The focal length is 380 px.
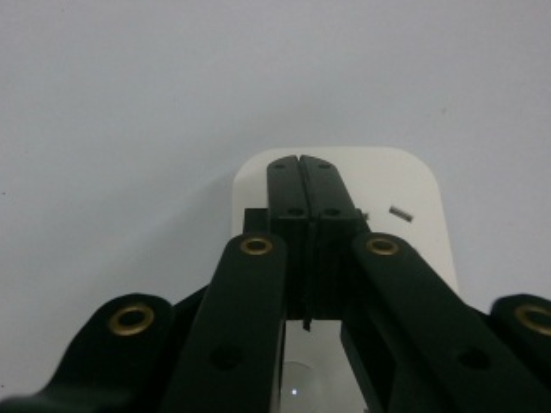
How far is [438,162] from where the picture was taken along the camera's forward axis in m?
0.165

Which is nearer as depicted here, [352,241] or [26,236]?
[352,241]

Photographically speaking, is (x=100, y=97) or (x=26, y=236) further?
(x=100, y=97)

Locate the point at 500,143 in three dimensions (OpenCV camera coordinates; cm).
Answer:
(10.2, -2.9, 16.9)

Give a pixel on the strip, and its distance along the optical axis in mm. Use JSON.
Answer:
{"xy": [402, 214], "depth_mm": 124}

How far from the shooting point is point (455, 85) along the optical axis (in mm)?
180

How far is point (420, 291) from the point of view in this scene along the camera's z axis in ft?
0.214

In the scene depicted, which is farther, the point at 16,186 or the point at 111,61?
the point at 111,61

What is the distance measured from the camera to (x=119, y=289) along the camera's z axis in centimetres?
14.0

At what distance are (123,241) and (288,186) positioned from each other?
8.3 cm

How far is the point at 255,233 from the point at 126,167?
0.099 m

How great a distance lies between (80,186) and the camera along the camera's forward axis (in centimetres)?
15.5

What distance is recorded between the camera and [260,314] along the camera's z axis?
0.197ft

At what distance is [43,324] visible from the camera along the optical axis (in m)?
0.135

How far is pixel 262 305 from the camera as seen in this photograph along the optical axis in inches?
2.43

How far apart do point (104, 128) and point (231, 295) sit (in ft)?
0.438

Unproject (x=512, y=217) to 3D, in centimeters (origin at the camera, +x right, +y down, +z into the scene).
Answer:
(9.9, 0.5, 15.7)

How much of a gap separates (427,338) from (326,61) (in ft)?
0.515
